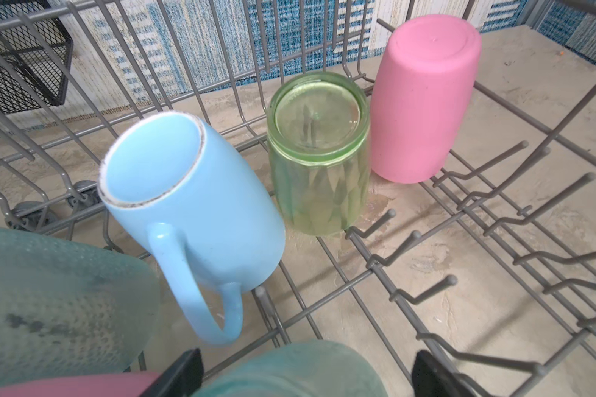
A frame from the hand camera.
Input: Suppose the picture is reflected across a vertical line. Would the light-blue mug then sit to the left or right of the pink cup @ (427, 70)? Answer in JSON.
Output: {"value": "right"}
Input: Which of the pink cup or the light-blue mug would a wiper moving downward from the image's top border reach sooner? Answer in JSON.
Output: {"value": "the pink cup"}
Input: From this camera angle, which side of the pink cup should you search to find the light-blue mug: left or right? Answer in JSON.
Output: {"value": "left"}
